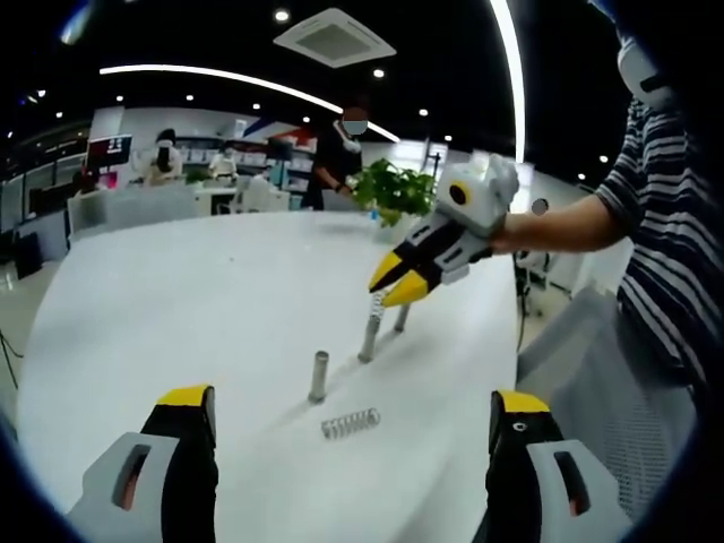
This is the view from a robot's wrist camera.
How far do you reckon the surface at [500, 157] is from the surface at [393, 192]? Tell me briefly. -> Approximately 711 millimetres.
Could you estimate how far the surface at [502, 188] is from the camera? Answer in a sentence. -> I'd say 188 millimetres.
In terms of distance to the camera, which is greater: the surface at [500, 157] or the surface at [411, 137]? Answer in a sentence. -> The farther one is the surface at [411, 137].
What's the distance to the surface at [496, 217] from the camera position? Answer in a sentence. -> It's 207 millimetres away.
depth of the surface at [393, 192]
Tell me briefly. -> Depth: 876 millimetres.
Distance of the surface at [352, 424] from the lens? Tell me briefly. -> 189 millimetres or so.
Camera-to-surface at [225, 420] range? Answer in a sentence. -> It's roughly 160 millimetres from the lens.
